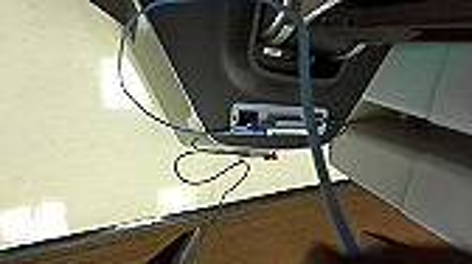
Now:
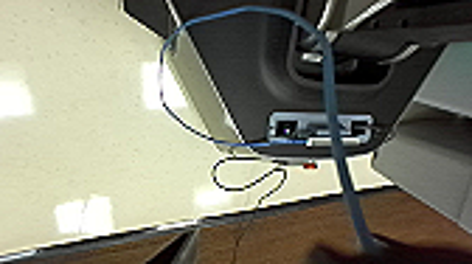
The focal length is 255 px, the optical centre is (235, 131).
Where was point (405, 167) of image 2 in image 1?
[358, 161]
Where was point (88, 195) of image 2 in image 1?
[38, 193]
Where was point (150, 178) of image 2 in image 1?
[108, 174]
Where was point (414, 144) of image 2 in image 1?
[365, 140]
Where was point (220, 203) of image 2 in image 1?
[184, 199]
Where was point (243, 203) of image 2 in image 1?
[206, 199]
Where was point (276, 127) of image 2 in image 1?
[238, 118]
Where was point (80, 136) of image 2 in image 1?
[27, 129]
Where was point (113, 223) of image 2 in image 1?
[67, 224]
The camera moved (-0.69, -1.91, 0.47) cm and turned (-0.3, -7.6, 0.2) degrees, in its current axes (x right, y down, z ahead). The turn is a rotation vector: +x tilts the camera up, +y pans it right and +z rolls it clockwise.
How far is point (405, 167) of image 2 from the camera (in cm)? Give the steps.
Same point in image 1: (358, 161)
Lens distortion: small
With the camera's turn undone = (358, 161) rotated by (0.3, 7.6, -0.2) degrees = (403, 161)
Disparity in y = 161 - 167 = -6 px, too small to triangulate
Depth ≈ 90.5 cm
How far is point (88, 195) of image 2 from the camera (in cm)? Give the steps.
Same point in image 1: (38, 193)
Lens distortion: small
With the camera's turn undone = (38, 193) rotated by (0.3, 7.6, -0.2) degrees = (88, 187)
Disparity in y = 187 - 195 = -8 px, too small to triangulate
Depth ≈ 70.5 cm
